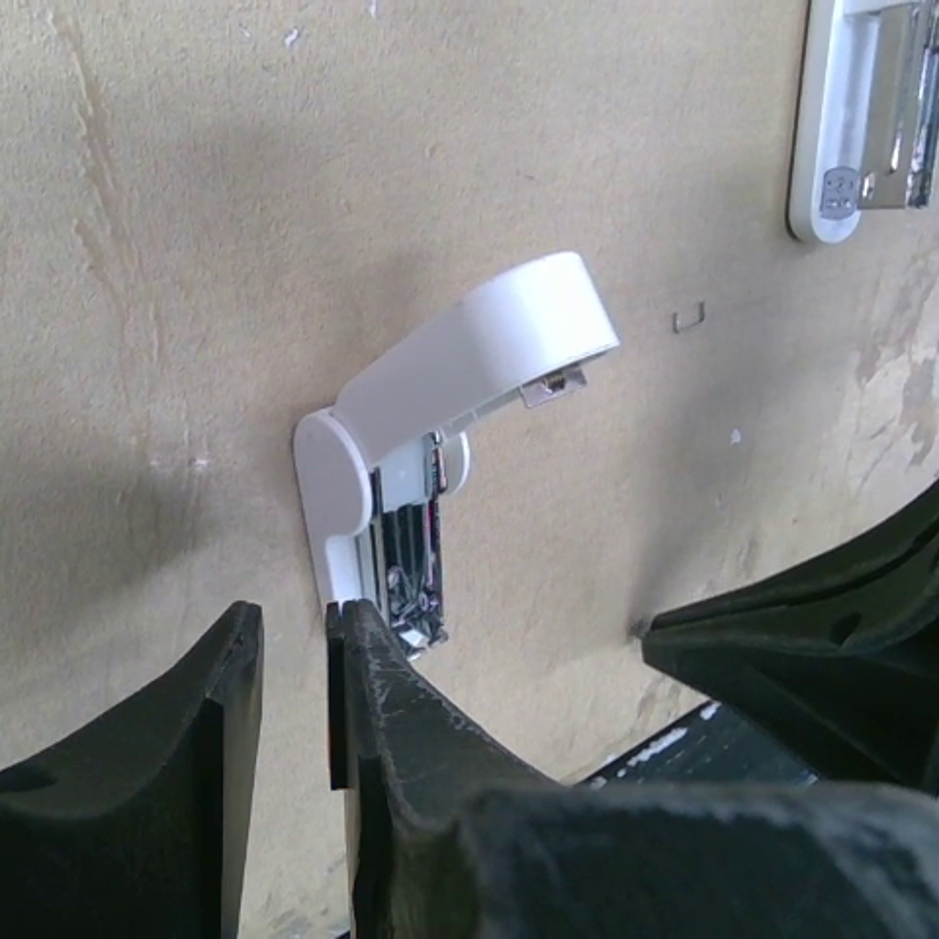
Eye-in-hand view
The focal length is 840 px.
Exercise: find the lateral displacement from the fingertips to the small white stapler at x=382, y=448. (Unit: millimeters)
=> right 13 millimeters
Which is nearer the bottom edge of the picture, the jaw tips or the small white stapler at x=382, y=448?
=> the jaw tips
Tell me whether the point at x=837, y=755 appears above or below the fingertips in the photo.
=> below
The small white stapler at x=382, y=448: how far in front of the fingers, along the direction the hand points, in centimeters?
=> around 2.3 centimeters
